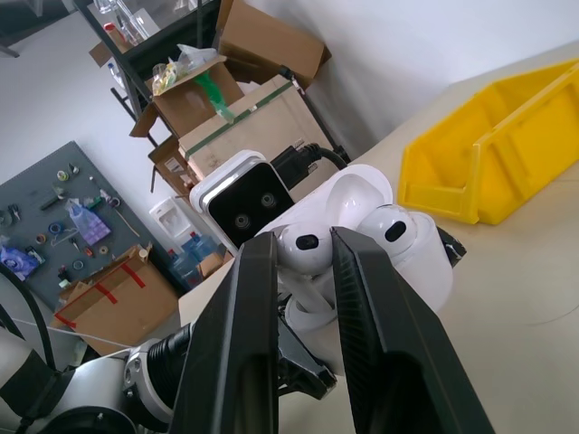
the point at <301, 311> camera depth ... 11.3 cm.
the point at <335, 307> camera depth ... 10.7 cm.
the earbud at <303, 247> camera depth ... 9.7 cm.
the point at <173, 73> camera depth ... 109.9 cm.
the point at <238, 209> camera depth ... 18.4 cm.
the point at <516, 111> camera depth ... 31.0 cm.
